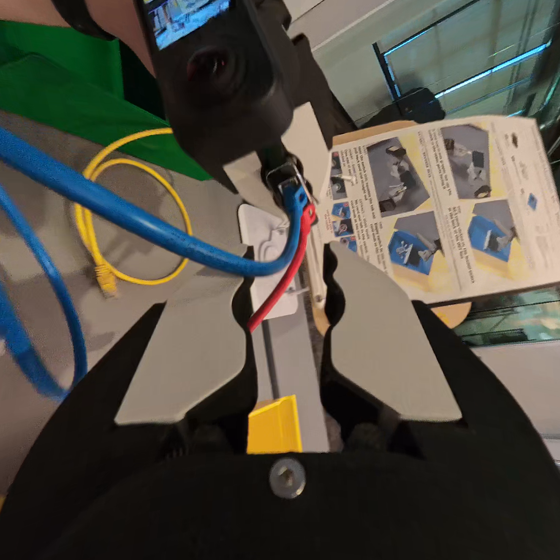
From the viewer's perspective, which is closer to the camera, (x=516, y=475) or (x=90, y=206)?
(x=516, y=475)

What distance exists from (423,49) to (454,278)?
4757 millimetres

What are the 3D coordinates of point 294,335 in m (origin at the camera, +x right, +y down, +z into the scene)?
(0.034, 0.116, 0.666)

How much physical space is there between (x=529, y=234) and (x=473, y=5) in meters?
4.52

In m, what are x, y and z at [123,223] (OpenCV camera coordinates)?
(-0.041, -0.015, 0.082)

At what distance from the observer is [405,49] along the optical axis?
3727 mm

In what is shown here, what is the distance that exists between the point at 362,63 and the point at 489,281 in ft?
14.37

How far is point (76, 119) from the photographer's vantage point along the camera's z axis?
1.042 feet

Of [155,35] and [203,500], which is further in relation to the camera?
[155,35]

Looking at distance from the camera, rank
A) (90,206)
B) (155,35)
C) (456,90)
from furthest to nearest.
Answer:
(456,90) > (155,35) > (90,206)

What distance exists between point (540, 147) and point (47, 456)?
71.1 centimetres

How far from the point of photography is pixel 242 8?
0.10m

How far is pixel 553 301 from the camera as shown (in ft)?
11.16

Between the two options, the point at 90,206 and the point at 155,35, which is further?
the point at 155,35

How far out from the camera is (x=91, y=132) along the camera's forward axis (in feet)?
1.13

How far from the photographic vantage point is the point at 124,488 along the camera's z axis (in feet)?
0.17

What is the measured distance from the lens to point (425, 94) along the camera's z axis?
141.94 inches

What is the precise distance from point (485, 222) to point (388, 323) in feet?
1.57

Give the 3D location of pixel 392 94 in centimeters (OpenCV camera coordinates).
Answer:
(173.4, -286.0, 445.1)

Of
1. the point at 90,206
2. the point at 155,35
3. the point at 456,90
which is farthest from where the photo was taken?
the point at 456,90

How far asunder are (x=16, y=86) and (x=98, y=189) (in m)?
0.30

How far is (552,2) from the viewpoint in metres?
3.34

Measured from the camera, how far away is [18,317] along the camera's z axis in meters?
0.28
